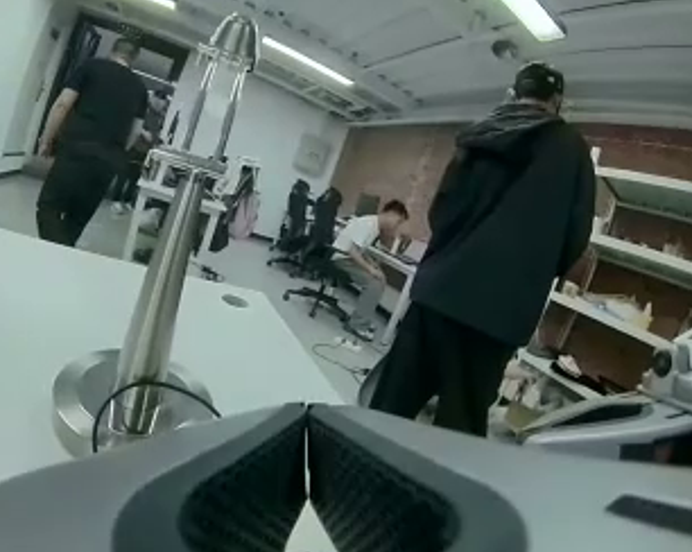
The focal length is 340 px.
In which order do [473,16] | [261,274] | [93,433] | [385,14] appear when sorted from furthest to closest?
[261,274] > [385,14] > [473,16] > [93,433]

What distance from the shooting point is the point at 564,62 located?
233.4 cm

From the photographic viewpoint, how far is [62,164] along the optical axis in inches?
55.40

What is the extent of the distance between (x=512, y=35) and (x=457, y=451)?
320.5 cm

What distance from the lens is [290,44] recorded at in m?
3.365

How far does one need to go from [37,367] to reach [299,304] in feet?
9.607

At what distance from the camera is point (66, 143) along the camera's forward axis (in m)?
1.389

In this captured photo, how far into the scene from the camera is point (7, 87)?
2203 millimetres

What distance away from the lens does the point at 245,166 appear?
2378 mm

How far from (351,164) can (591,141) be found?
3.302m

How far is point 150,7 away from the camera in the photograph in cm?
306.1

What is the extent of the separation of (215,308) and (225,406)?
27.2cm

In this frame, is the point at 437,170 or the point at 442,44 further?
the point at 437,170

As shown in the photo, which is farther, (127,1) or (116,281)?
(127,1)

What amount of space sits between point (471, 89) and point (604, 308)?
9.214 ft

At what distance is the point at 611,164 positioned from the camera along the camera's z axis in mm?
2321

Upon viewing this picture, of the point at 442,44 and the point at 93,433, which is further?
the point at 442,44

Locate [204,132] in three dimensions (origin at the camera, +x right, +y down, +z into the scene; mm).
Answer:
(-114, -117, 247)

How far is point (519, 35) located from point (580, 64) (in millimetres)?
582

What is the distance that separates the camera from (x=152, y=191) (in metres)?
1.823

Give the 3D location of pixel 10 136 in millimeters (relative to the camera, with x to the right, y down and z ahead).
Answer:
(-3878, -1562, 2651)

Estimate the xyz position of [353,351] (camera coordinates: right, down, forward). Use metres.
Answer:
(0.067, 0.594, 2.670)

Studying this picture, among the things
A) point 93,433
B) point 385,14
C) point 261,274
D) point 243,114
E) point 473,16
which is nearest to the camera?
point 93,433
